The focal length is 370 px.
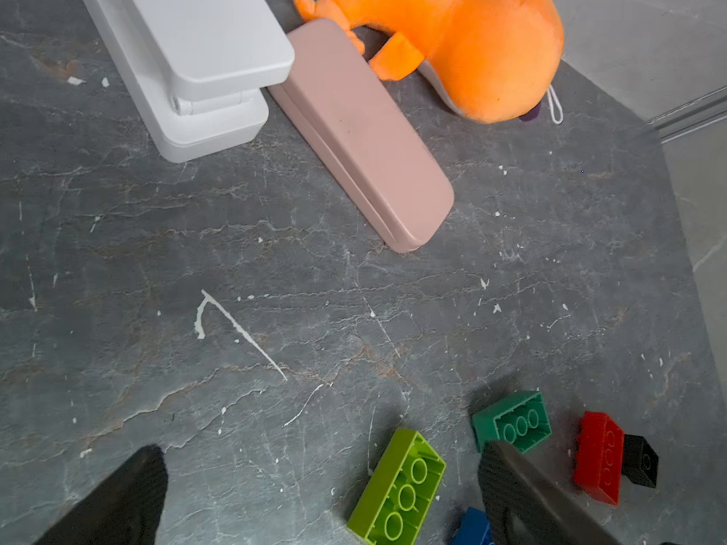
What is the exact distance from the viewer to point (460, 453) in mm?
281

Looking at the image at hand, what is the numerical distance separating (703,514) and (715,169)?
51.0cm

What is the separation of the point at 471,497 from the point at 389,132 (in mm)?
254

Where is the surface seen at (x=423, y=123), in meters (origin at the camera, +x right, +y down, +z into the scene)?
(0.051, -0.126, 0.333)

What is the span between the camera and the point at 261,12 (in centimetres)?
17.5

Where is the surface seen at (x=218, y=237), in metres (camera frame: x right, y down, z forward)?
(-0.085, -0.020, 0.205)

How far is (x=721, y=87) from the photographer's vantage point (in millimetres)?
661

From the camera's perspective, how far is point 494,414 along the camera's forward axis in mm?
281

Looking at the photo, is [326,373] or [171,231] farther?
[326,373]

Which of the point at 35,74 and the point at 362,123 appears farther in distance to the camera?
the point at 362,123

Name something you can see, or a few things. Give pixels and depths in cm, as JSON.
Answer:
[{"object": "long lime brick", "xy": [399, 493], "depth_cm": 21.9}]

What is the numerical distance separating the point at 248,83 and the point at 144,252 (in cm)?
9.7

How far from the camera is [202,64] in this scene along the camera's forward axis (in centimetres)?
14.9

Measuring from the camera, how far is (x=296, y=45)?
22.7 cm

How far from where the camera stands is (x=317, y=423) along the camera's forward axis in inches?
8.64

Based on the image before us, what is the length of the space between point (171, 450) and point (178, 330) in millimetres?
55

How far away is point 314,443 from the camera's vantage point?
0.708ft

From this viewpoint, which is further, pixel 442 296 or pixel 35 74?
pixel 442 296
